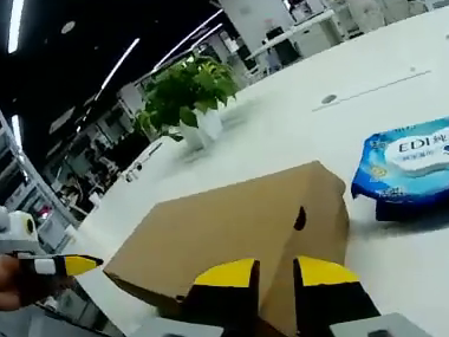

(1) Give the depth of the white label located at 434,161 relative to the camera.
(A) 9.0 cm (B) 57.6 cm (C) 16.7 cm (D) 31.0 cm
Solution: C
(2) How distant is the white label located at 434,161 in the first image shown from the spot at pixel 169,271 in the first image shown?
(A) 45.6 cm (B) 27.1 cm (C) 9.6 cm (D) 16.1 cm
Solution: B
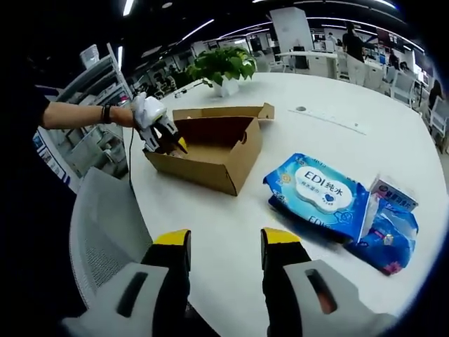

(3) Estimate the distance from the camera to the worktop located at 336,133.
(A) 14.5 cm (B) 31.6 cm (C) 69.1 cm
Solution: B
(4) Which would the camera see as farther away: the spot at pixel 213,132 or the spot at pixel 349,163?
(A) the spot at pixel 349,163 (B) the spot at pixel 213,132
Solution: B
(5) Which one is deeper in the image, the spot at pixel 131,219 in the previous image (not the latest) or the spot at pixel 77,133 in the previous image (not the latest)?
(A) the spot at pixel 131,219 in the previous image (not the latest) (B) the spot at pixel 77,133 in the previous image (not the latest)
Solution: B
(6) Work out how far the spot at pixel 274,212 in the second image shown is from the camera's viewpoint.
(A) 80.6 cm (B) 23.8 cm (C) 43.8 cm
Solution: B
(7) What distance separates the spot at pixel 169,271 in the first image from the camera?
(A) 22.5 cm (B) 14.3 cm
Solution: A
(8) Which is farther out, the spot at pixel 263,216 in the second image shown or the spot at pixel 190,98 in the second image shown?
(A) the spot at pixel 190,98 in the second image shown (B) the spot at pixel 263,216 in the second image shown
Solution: A
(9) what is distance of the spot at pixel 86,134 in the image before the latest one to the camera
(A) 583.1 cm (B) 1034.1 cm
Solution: A
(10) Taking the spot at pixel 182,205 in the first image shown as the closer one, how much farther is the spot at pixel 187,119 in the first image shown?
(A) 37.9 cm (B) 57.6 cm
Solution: A
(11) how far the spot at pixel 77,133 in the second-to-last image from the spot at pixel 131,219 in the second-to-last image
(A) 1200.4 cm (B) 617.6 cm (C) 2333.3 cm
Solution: B
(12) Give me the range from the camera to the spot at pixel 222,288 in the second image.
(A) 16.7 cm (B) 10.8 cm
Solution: A
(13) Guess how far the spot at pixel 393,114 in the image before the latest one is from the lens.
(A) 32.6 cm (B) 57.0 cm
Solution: A
